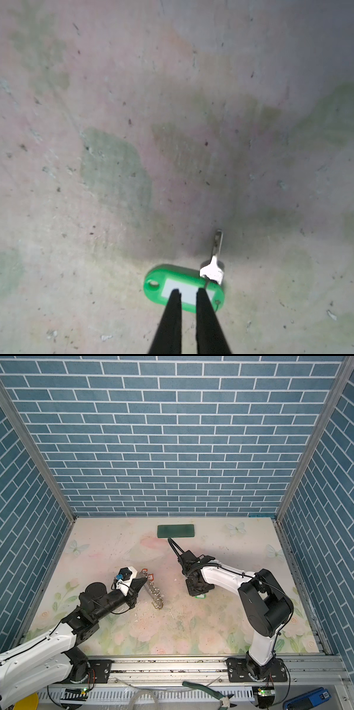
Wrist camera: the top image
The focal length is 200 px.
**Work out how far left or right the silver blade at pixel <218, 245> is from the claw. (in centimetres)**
right 2.0 cm

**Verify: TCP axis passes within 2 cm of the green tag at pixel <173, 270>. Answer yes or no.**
yes

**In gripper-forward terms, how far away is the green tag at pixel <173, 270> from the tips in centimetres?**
around 2.1 cm

